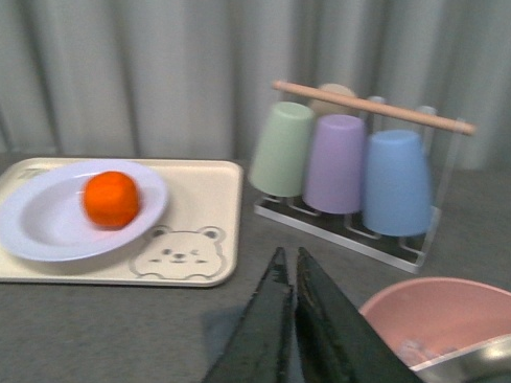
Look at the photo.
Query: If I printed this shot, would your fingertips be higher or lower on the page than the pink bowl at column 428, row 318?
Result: Higher.
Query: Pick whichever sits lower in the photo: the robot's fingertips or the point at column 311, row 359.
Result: The point at column 311, row 359.
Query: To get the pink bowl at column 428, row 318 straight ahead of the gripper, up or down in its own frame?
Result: Down.
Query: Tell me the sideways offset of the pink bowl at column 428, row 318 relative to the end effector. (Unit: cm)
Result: Right: 15.7 cm.
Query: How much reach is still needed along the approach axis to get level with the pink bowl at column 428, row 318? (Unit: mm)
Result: 181 mm.
